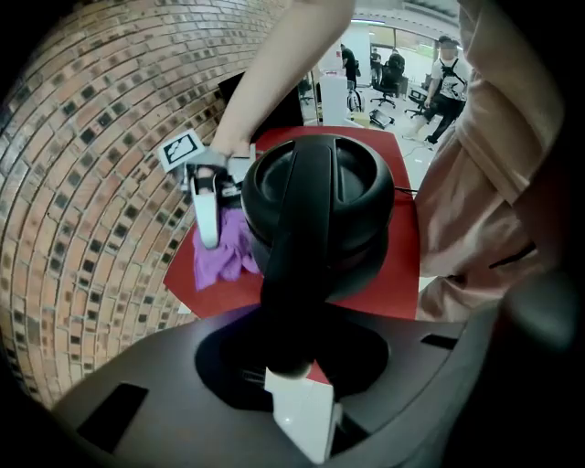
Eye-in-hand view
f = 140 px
Of pixel [399, 143] and pixel [206, 115], the more remote from the camera is pixel [399, 143].
Between pixel [342, 122] and pixel [376, 133], the one lying at greater depth is pixel [342, 122].
The z-distance from the camera to pixel [212, 131] is 576mm.
The camera is separated from pixel [174, 202] by 501mm.
